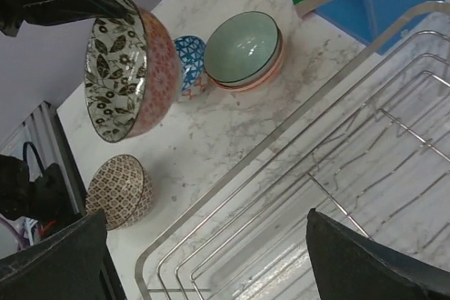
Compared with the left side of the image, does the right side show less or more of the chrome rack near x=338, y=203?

More

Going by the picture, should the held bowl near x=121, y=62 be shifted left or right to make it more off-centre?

Left

